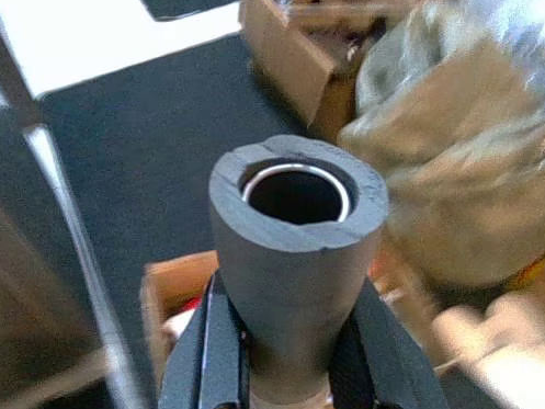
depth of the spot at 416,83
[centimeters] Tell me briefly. The distance between the lens and the spot at 416,83 is 73.8 centimeters.
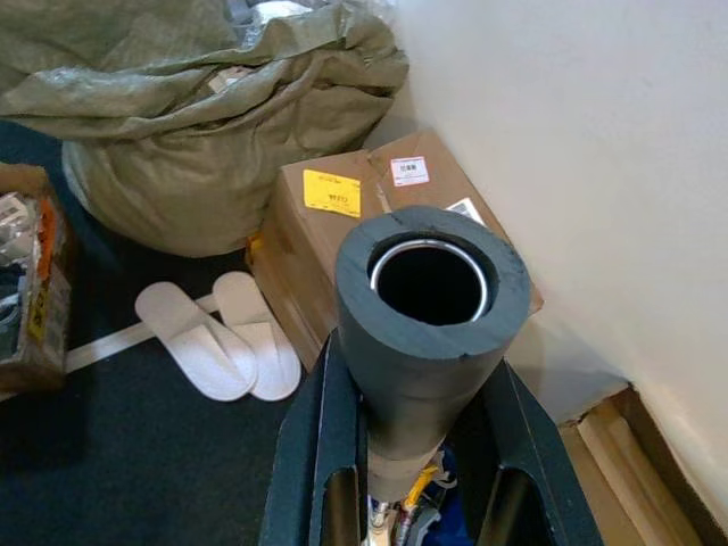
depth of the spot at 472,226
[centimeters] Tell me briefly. The distance between the lens and the spot at 472,226 is 7.7 centimeters.
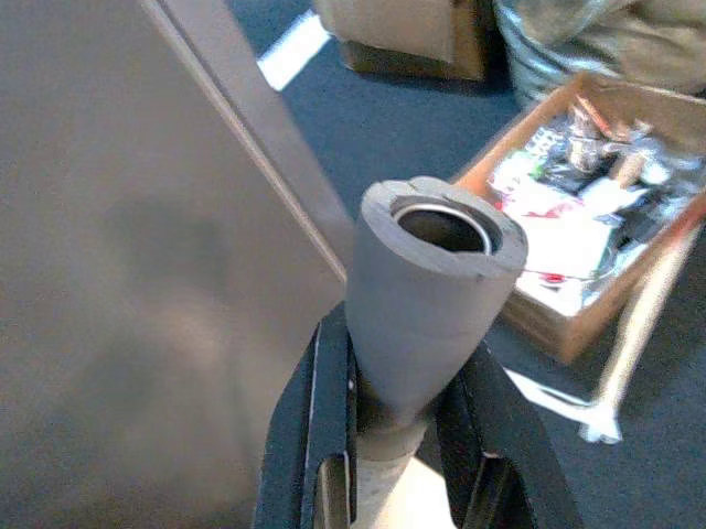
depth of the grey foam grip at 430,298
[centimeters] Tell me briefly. The distance between the lens and the grey foam grip at 430,298 is 6.0 centimeters.
